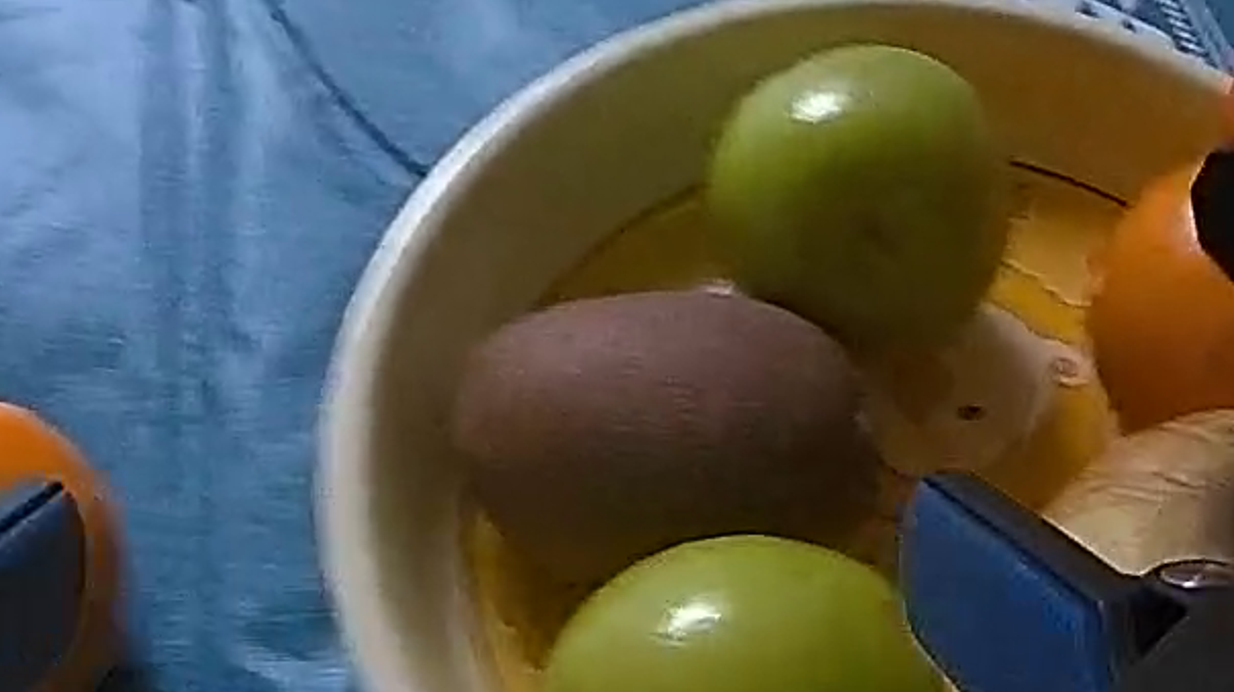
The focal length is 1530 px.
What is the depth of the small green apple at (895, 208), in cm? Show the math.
Real size ≈ 5.1 cm
Opposite edges: (733, 109), (996, 270)
Size in the image = sqrt((996 - 733)^2 + (270 - 109)^2) = 308 px
Distance = focal length * real size / size in the image = 1530 * 5.1 / 308 = 25.3 cm
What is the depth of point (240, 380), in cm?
27.1
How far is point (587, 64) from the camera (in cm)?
27.5
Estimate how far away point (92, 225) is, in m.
0.30
